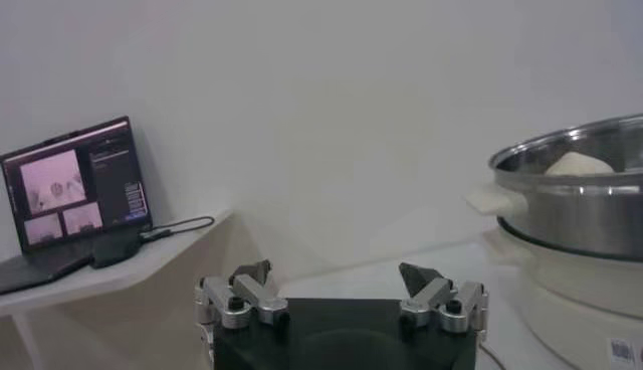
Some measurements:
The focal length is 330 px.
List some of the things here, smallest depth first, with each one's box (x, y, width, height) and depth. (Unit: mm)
1. metal steamer pot: [467, 115, 176, 146], 278 mm
2. white electric cooker: [484, 230, 159, 140], 313 mm
3. black electronic device: [90, 229, 53, 39], 534 mm
4. black laptop: [0, 117, 152, 177], 764 mm

